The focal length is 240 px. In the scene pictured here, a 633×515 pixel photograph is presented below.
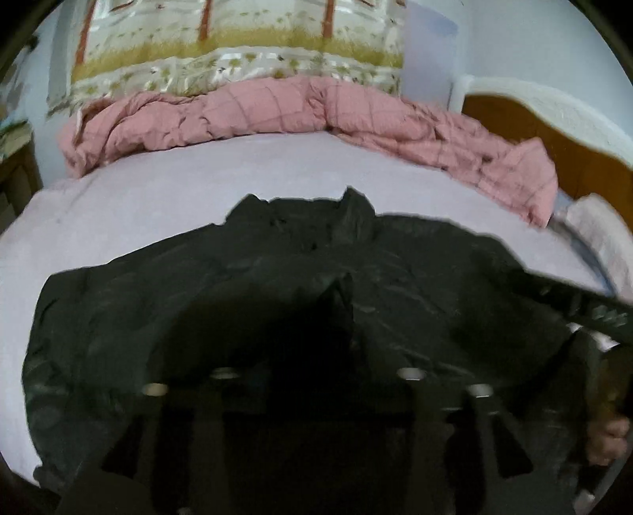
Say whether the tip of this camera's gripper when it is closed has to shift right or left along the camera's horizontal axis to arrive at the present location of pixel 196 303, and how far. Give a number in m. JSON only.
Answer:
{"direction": "left", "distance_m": 0.085}

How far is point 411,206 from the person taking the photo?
1.265ft

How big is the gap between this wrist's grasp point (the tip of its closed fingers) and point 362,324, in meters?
0.060

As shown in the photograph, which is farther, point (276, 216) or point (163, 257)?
point (276, 216)

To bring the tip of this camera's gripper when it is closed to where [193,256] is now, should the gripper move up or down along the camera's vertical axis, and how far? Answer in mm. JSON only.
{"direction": "up", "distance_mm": 42}

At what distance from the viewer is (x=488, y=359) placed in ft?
0.511

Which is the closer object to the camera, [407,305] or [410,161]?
[407,305]

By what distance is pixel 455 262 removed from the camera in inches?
9.79

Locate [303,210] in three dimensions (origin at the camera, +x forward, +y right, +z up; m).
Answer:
(0.291, -0.013, 0.066)

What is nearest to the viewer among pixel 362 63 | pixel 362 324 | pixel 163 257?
pixel 362 324

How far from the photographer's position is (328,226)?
27.1 cm

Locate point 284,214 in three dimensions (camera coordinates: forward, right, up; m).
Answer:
(0.279, -0.035, 0.059)

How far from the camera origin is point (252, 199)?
275 millimetres

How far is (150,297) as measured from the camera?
168 mm

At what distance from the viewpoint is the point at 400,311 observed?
0.194 metres

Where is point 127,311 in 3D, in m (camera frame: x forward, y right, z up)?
(0.152, -0.153, -0.039)

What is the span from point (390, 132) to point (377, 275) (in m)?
0.594

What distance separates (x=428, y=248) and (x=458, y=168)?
0.485 meters

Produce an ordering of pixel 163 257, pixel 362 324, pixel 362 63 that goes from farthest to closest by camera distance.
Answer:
pixel 362 63
pixel 163 257
pixel 362 324

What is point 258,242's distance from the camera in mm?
223

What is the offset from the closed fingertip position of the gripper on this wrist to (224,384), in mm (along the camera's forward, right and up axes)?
(-51, -34, -11)

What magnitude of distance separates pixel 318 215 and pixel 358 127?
537 millimetres

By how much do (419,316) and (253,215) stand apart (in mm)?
192

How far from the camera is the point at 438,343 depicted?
171mm

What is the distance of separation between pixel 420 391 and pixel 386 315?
117 millimetres

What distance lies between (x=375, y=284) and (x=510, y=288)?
0.172 metres

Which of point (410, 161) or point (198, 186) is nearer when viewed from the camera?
point (198, 186)
